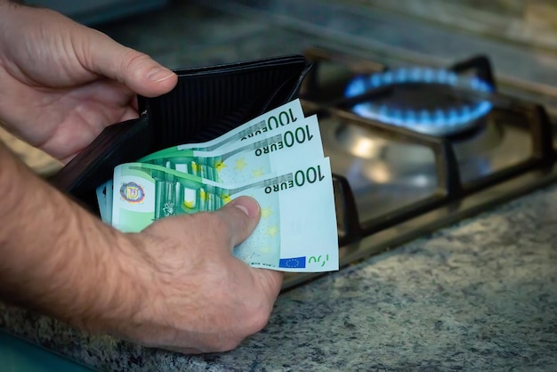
Q1. How far is the black leather wallet at (184, 117) from me, looking through this camera in inches?
A1. 35.9 inches

Q2. What is the distance between the camera and point (439, 283) in inches?
A2. 37.2 inches

Q3. Depth check: which is nearer the camera, the green banknote at (276, 195) or the burner cap at (422, 100)?
A3. the green banknote

Q4. In the actual world, the black leather wallet at (184, 117) is how far from the green banknote at (276, 195) in inches?
A4. 3.2 inches

